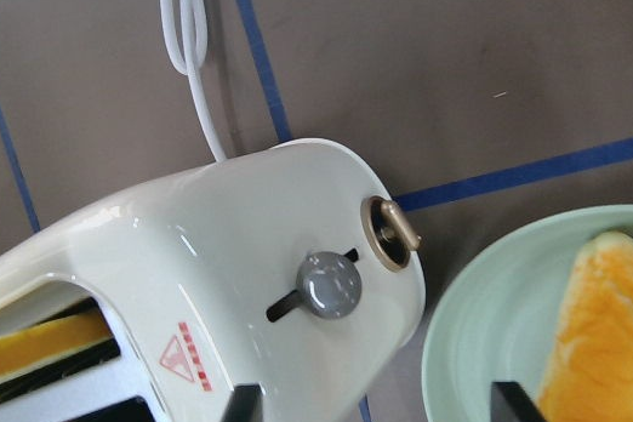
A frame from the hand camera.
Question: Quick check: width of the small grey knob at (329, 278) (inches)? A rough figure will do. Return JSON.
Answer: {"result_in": 1}

